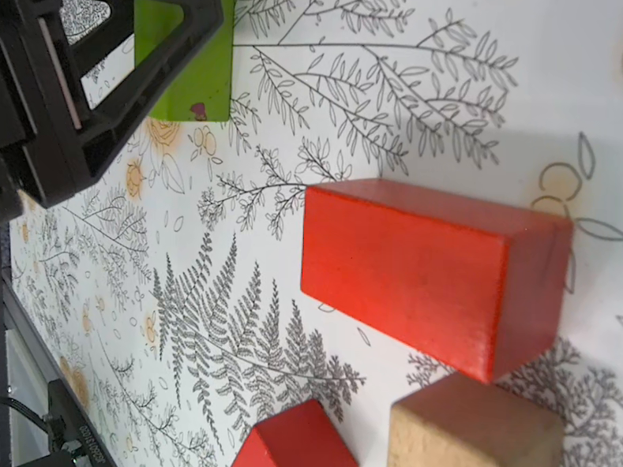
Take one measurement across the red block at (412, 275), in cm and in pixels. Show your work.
Actual size ~ 6.3 cm
Edge pixels: (303, 253), (560, 306)
Apparent size = sqrt((560 - 303)**2 + (306 - 253)**2) = 262 px
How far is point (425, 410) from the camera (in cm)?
12.5
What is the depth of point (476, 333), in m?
0.108
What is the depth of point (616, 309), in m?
0.114
